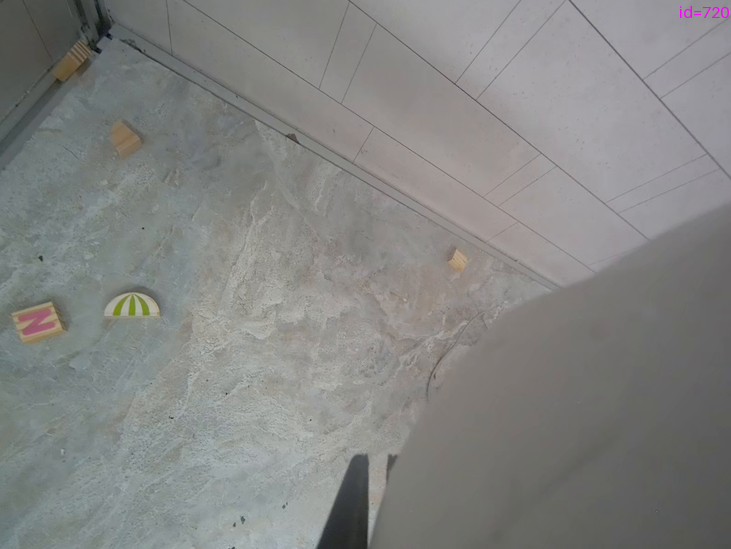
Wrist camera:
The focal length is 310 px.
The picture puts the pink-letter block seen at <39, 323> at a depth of 31.4 cm.
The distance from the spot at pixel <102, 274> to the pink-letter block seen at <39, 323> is 6.9 cm.
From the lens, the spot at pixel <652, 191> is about 49.0 cm away.
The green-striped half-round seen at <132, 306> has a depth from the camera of 35.1 cm.
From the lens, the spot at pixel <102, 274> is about 36.0 cm away.
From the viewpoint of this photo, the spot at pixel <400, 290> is 53.0 cm away.
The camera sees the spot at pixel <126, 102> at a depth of 43.0 cm.
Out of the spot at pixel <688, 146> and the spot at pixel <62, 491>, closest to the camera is the spot at pixel <62, 491>.
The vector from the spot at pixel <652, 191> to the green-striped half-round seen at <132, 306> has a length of 74.7 cm.
